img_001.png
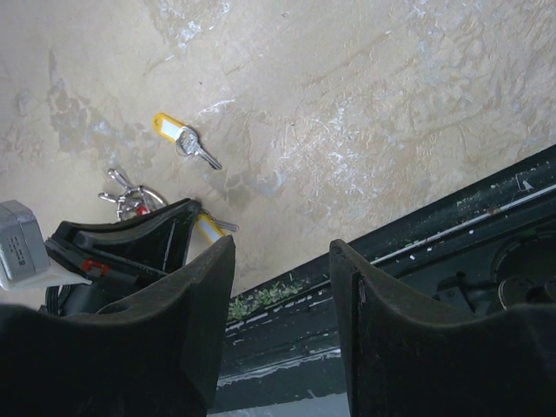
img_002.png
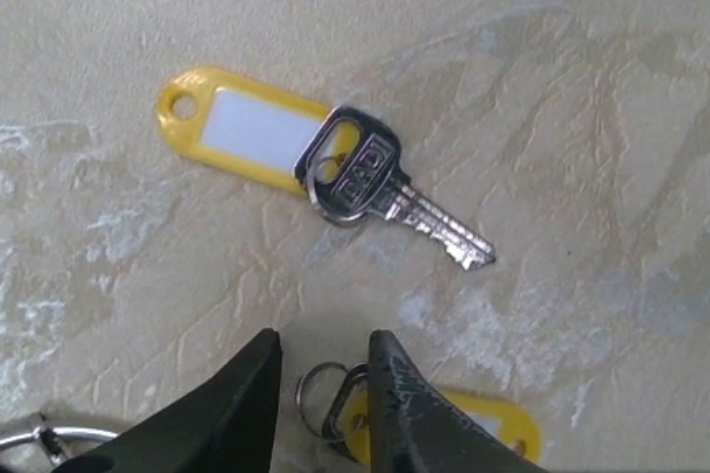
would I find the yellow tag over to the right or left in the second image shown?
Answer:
right
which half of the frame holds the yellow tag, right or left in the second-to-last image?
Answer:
left
